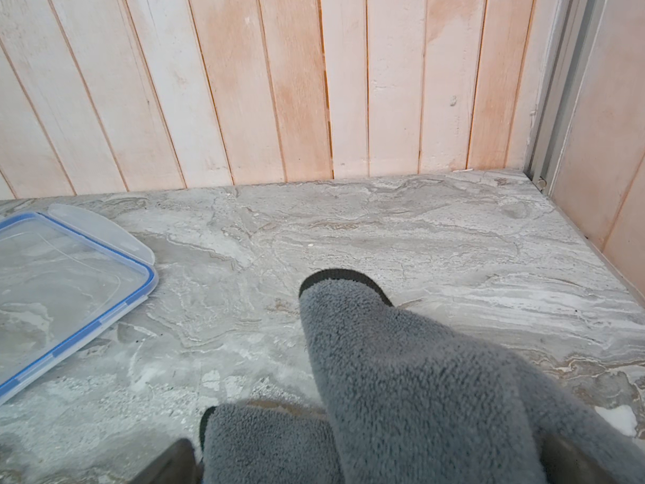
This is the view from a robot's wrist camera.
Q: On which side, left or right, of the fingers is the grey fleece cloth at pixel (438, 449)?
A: right
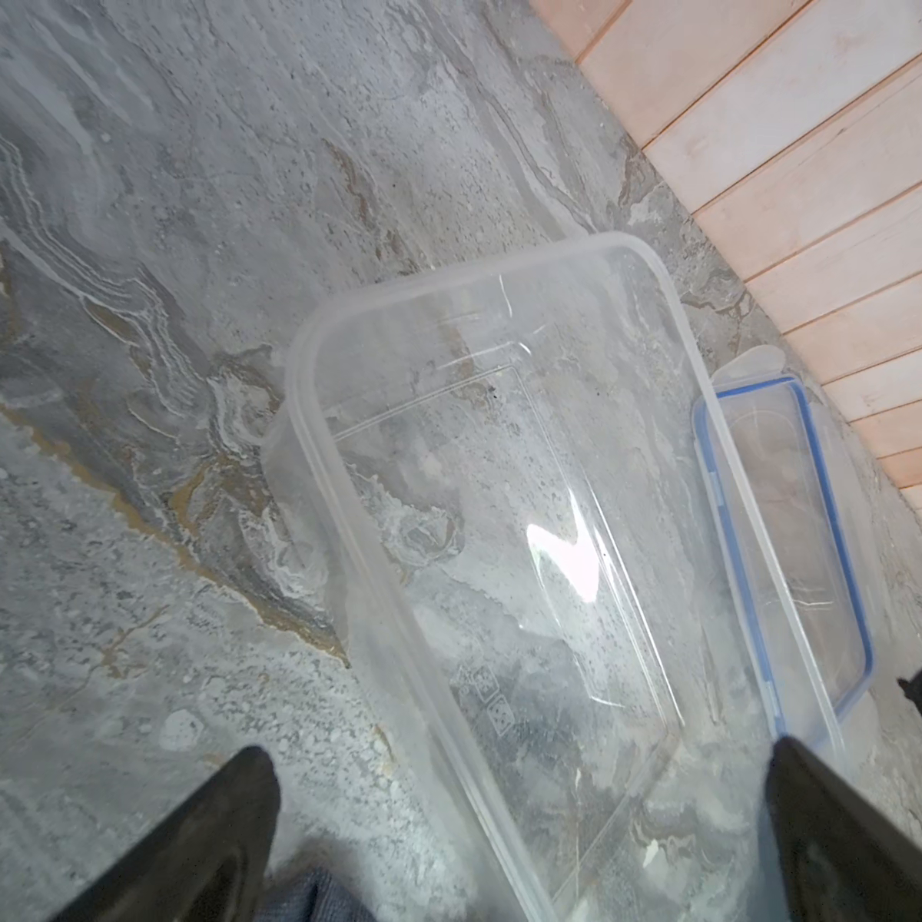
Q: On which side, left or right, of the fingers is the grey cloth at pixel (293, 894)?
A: left
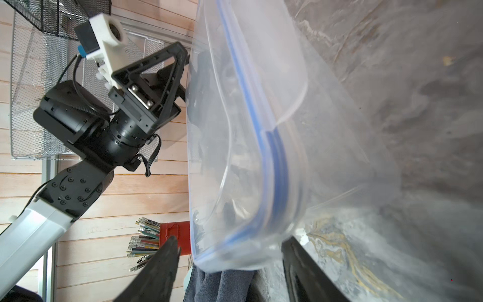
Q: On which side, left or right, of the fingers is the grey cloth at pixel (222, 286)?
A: left
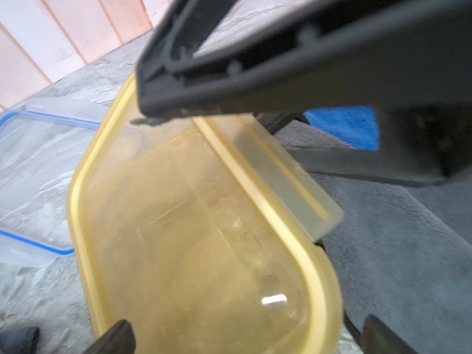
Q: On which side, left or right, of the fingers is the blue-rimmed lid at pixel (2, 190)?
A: left
